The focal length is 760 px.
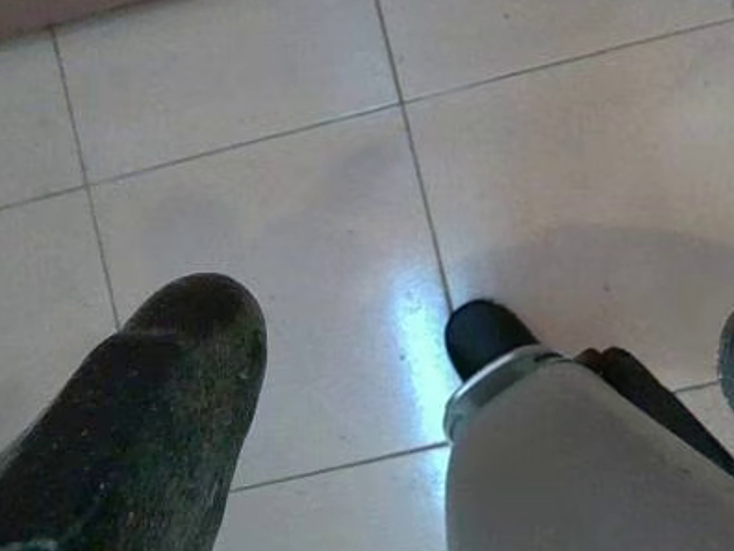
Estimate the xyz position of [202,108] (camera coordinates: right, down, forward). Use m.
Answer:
(-0.145, -0.149, 0.679)

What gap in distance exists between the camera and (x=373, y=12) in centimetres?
65.3

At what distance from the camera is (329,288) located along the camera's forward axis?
67.0cm

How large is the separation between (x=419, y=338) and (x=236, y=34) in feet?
1.03

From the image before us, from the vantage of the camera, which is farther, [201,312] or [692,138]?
[692,138]

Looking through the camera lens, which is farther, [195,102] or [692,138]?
[195,102]

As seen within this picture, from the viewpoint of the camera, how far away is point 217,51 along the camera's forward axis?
0.67m

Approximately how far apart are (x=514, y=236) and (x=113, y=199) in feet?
1.20

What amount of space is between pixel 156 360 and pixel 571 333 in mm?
591

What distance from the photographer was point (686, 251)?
61.0 cm

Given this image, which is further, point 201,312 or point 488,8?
point 488,8

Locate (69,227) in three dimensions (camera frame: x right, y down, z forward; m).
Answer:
(-0.268, -0.044, 0.707)

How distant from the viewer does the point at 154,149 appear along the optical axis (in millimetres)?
691

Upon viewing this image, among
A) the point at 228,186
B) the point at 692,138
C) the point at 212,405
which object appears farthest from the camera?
the point at 228,186

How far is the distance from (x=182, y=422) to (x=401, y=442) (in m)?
0.60

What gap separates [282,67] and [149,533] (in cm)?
62.8

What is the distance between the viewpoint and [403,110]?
65.3 cm

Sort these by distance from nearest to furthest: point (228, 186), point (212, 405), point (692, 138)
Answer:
point (212, 405)
point (692, 138)
point (228, 186)

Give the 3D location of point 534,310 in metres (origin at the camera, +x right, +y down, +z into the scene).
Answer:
(0.146, 0.030, 0.640)

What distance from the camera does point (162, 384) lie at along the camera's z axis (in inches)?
2.94

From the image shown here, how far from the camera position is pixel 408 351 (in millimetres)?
656

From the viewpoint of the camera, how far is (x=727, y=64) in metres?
0.60
